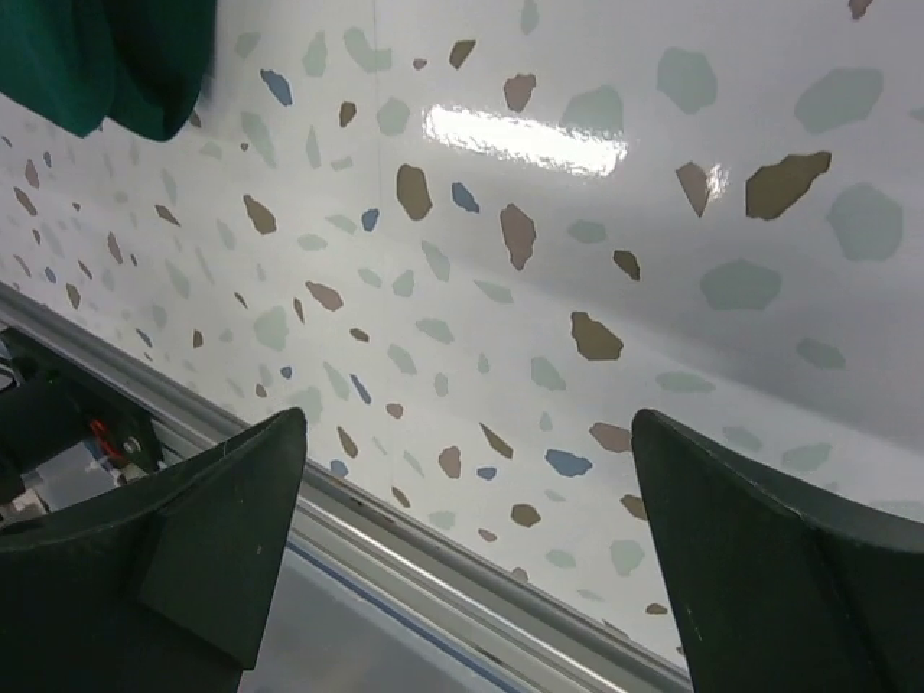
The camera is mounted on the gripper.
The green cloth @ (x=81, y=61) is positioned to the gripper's left.
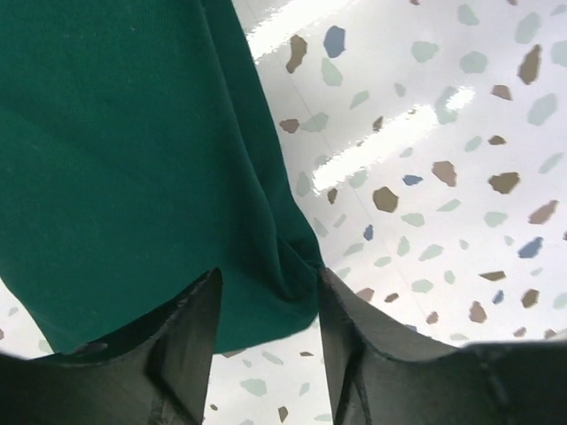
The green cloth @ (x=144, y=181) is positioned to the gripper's left.
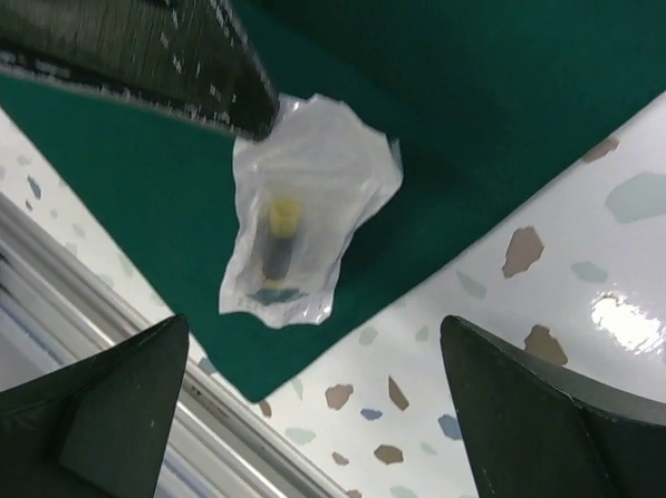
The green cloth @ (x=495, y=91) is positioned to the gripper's right.
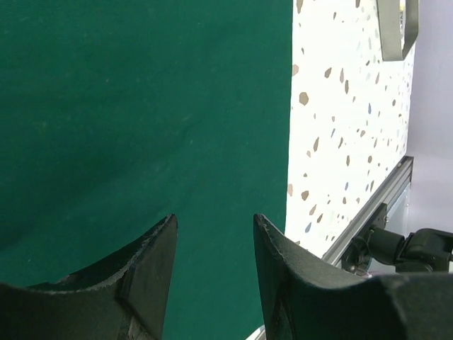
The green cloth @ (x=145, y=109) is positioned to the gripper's left.
